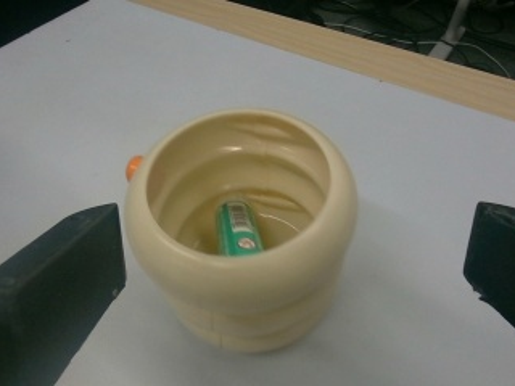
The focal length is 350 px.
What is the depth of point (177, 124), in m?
0.313
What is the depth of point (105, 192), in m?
0.271
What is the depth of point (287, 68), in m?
0.356
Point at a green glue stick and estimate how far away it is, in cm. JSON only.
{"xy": [240, 245], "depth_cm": 17.1}
